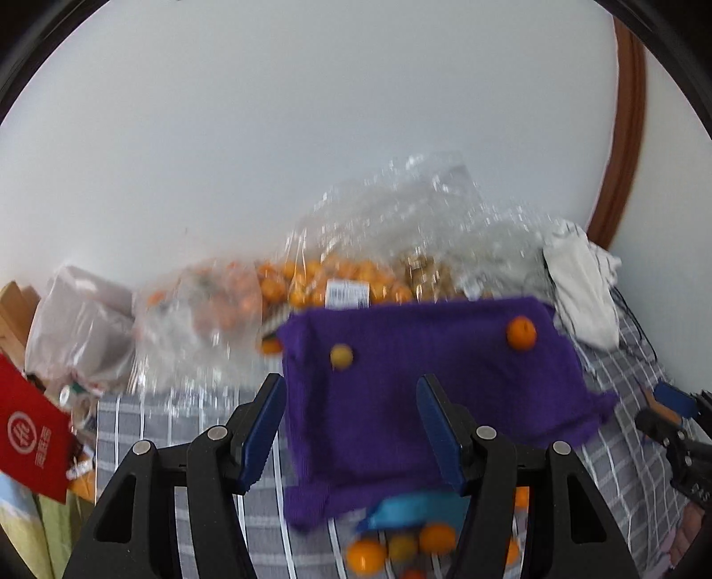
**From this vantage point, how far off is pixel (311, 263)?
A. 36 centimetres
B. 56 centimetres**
A

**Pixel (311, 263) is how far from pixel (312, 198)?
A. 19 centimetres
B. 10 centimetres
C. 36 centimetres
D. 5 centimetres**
B

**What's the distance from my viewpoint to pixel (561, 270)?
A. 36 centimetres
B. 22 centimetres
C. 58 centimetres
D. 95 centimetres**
A

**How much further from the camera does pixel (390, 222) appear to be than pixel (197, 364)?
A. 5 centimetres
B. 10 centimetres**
B

